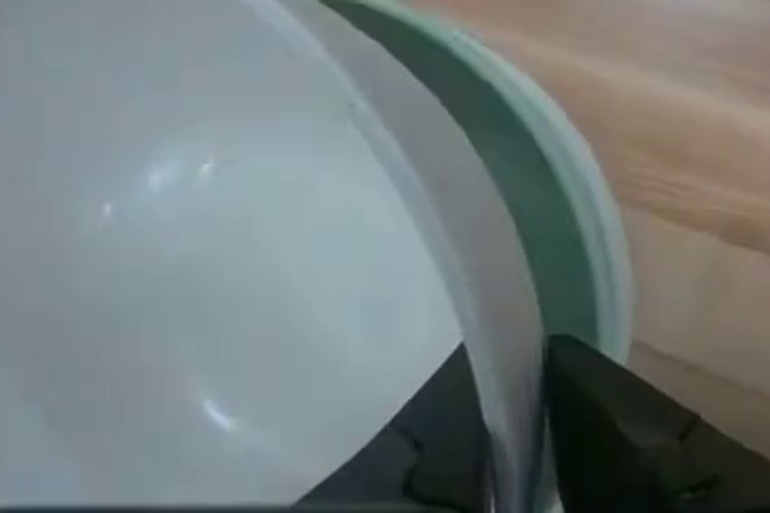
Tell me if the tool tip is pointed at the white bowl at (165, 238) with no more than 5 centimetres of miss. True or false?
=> False
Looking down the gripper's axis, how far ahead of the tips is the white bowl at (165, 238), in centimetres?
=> 6.0
